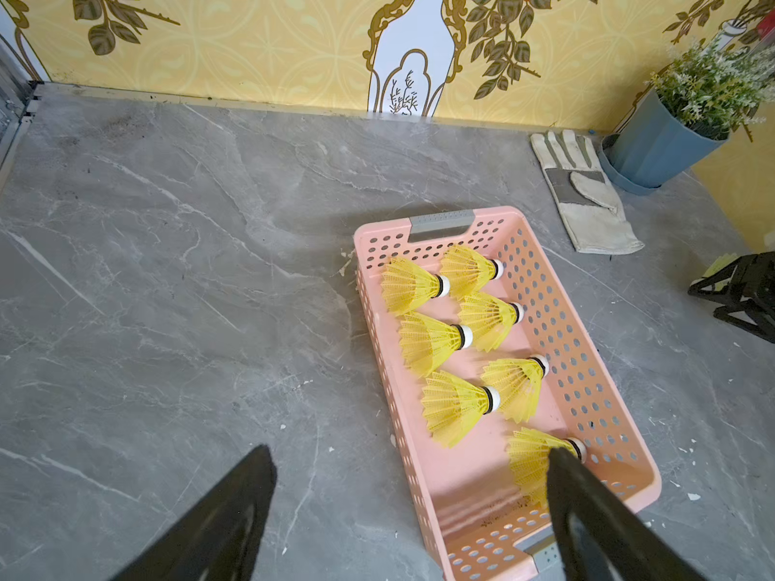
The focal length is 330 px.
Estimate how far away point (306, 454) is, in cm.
30.2
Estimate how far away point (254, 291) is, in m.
0.359
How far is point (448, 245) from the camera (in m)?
0.403
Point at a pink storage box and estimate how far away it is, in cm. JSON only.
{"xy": [477, 517], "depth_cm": 31.2}
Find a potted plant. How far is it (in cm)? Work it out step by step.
Location: (710, 89)
Edges: (662, 69), (713, 149)
Apparent size = sqrt((713 - 662)^2 + (149 - 69)^2) = 95 px
Real size: about 14.4 cm
Distance from the camera = focal length * real size / apparent size = 330 * 14.4 / 95 = 50.0 cm
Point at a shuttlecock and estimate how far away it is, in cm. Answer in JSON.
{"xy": [432, 340], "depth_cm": 32.8}
